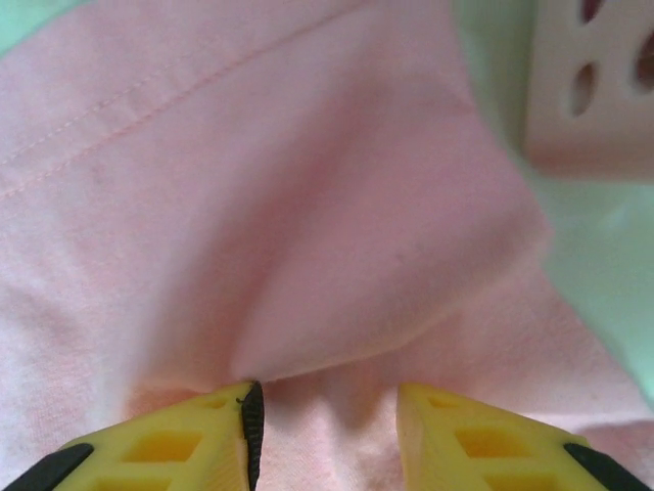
Q1. I'd like the distance from the camera to pixel (441, 171). In meters, please. Number only.
A1. 0.09

Q2. Depth of pixel (120, 118) from the viewer? In meters, please. Number only.
A2. 0.09

Q3. Tell me how much more distant pixel (317, 325) is than pixel (556, 116). In meters, please. Number only.
A3. 0.02

Q4. Let me know the depth of pixel (24, 341). In meters, please. Number only.
A4. 0.09

Q5. Estimate how far from the lens pixel (351, 307) is. In meters, please. Number only.
A5. 0.09

Q6. Estimate how far from the lens pixel (147, 188) is. In meters, please. Number only.
A6. 0.09

Q7. Could you work out the distance between pixel (351, 307) and pixel (147, 188)? In meters, please. Number only.
A7. 0.05

